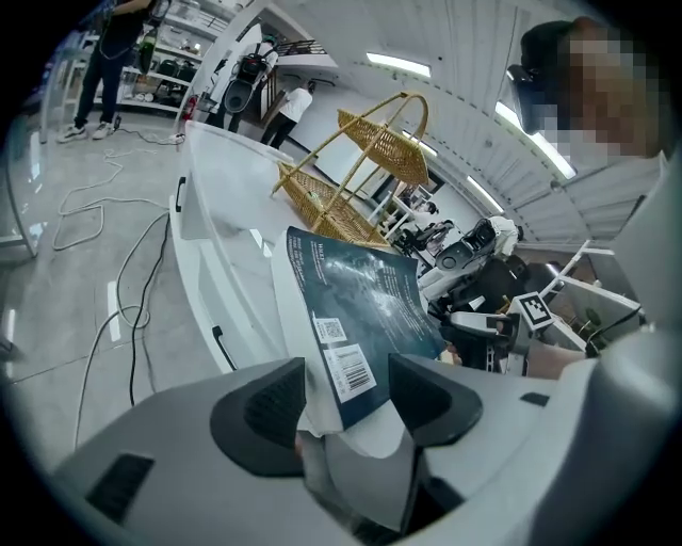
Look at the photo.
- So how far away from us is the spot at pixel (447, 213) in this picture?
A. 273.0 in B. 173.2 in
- B. 173.2 in
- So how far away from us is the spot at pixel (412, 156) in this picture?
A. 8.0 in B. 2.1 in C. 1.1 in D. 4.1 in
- A. 8.0 in
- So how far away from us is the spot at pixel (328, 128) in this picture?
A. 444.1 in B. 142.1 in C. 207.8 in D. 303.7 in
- B. 142.1 in
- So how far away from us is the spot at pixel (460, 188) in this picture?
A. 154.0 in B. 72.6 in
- A. 154.0 in
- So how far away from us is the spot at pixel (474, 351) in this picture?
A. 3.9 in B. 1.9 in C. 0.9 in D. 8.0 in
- D. 8.0 in
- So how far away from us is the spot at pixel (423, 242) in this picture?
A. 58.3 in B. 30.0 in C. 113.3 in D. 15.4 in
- C. 113.3 in
